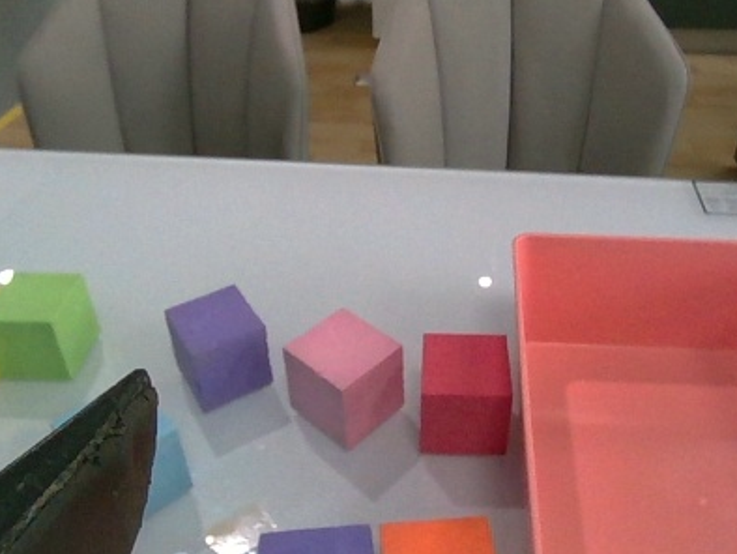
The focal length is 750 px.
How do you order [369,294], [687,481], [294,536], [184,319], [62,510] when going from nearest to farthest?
1. [62,510]
2. [294,536]
3. [687,481]
4. [184,319]
5. [369,294]

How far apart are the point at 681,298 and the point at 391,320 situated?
0.786ft

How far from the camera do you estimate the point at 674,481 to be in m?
0.500

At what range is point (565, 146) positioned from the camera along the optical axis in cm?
121.4

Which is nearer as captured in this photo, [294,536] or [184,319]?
[294,536]

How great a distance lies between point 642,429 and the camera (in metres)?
0.536

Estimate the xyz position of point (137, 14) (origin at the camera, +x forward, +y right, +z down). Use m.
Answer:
(1.168, -0.364, -0.415)

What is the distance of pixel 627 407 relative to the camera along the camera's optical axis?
1.821 feet

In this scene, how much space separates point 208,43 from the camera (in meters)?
1.167

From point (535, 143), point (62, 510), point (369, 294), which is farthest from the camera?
point (535, 143)

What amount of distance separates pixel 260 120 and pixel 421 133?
252 millimetres

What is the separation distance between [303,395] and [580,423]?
0.203 m

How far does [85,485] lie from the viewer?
8.2 cm

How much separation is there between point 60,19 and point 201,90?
232mm

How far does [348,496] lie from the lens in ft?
1.673

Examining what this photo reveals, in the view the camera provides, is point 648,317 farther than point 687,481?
Yes

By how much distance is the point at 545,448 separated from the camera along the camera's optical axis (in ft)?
1.733

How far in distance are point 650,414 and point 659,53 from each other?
0.718 m

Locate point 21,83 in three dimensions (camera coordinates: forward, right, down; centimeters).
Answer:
(115.0, -53.3, -29.9)

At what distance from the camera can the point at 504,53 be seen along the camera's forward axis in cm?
115.1

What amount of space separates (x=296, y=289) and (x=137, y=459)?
0.604m

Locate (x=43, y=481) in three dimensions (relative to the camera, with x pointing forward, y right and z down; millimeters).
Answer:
(79, -33, 21)

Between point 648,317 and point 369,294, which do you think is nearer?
point 648,317
